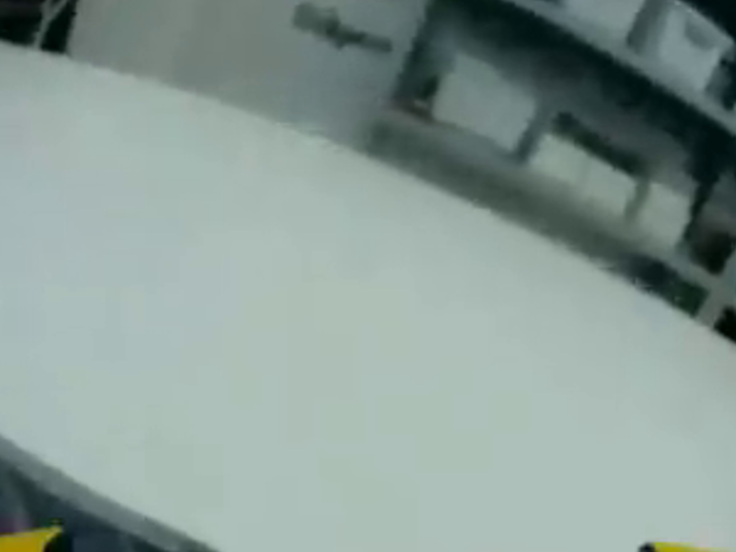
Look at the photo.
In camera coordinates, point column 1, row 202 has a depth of 26.7 cm.
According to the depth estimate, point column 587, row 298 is 54.4 cm from the camera.
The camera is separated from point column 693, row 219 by 219.0 cm.
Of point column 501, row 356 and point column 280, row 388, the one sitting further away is point column 501, row 356.
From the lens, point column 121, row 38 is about 212.4 cm away.
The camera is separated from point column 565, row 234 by 230.0 cm.
